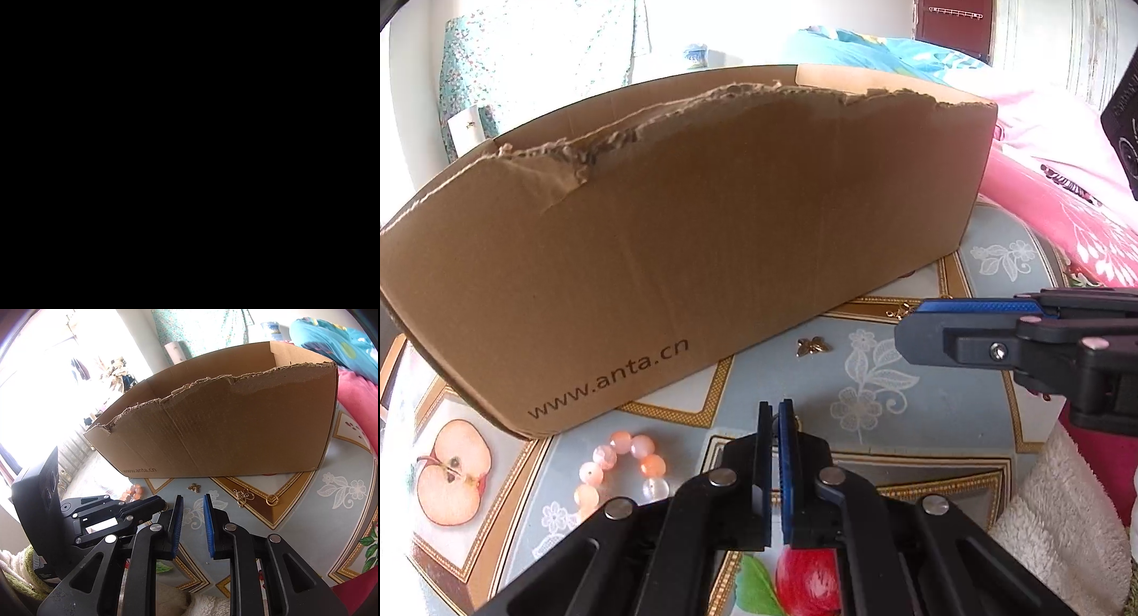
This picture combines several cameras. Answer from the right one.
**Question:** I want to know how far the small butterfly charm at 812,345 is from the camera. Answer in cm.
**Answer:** 15.2

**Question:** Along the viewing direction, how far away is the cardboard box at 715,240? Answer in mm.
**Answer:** 104

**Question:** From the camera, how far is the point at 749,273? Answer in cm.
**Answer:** 12.1

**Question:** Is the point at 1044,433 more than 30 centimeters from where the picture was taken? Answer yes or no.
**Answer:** no

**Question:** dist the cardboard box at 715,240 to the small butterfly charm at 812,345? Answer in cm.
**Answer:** 7.3

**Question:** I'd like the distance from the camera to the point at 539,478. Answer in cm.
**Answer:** 10.4

